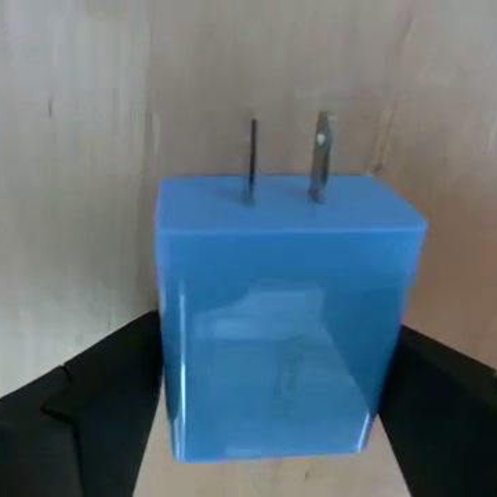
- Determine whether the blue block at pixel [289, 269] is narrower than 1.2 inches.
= nope
